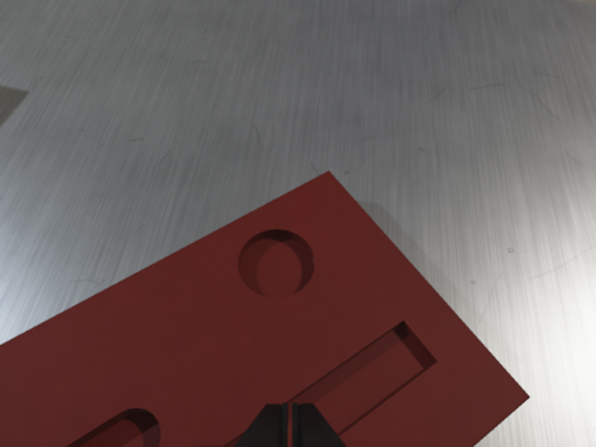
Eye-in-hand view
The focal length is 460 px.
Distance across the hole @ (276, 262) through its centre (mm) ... 30
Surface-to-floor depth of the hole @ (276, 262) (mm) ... 6
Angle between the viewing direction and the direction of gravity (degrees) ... 32
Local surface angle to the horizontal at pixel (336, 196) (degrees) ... 0
